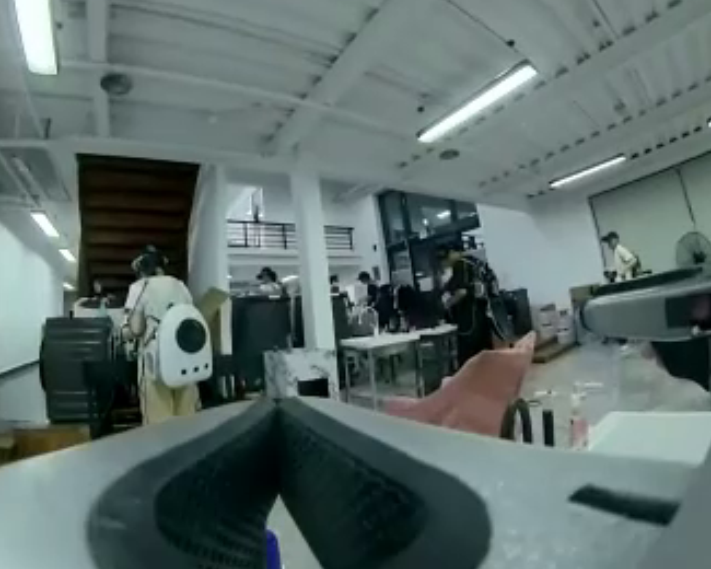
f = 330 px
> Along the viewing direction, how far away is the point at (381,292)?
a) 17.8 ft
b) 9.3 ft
a
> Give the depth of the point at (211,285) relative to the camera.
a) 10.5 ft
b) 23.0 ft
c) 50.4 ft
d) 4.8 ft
a
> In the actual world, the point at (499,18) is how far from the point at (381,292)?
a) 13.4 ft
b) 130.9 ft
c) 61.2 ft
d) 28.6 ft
a
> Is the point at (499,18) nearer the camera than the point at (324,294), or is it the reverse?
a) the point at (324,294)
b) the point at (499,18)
b
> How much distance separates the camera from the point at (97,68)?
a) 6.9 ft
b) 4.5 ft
b
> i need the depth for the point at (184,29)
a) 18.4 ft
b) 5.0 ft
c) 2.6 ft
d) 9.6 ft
b
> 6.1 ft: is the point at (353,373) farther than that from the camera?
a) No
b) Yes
b
